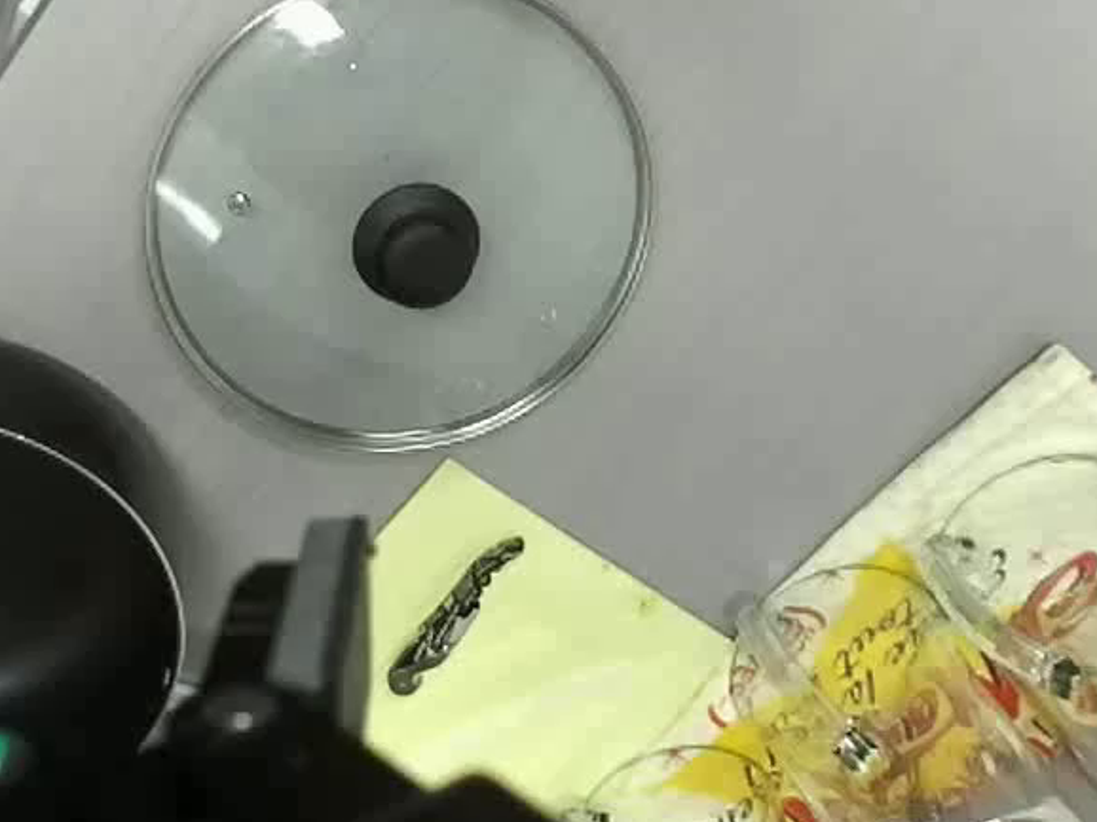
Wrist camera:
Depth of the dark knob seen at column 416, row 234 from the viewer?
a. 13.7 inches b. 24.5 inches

b.

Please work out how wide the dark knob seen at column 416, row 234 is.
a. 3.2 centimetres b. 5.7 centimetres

b.

